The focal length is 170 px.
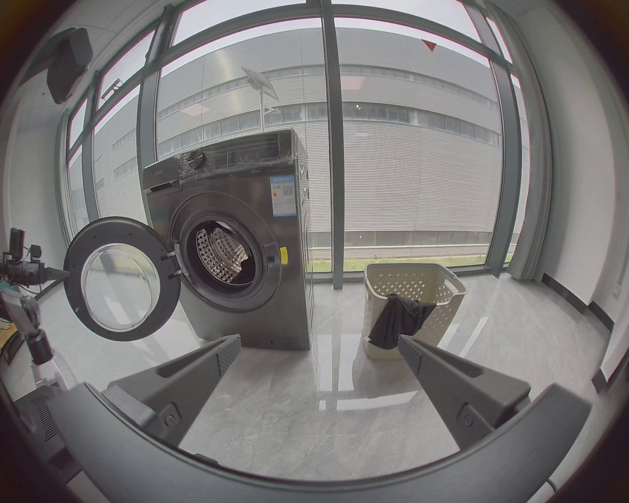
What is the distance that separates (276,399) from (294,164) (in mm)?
794

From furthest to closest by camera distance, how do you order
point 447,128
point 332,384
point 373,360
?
point 447,128, point 373,360, point 332,384

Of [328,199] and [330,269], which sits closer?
[328,199]

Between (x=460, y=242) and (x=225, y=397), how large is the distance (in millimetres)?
1813

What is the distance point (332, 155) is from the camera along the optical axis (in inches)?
33.84

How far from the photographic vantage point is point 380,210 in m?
1.093

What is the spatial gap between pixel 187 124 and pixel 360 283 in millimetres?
1790

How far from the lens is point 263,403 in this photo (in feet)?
1.582

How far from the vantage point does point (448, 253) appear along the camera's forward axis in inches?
46.82

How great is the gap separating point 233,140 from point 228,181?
0.120m

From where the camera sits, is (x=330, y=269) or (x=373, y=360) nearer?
(x=373, y=360)

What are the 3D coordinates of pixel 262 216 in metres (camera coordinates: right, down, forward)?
(-0.151, -0.100, 0.479)

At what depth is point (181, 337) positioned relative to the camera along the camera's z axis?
2.413 ft

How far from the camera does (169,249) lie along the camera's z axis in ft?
1.684

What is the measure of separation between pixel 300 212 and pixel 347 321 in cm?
67.7

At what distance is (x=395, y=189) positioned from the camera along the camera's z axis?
103.1 centimetres

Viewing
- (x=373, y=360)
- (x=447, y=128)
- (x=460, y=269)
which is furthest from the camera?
(x=460, y=269)

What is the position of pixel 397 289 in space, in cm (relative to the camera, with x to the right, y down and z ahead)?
(39.8, 18.5, 76.2)

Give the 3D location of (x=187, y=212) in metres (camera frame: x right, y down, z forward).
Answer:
(-0.431, -0.133, 0.485)

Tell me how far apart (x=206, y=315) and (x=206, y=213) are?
460mm

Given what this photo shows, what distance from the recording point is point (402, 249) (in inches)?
46.98

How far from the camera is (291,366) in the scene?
2.102 ft

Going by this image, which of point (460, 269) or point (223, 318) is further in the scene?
point (460, 269)
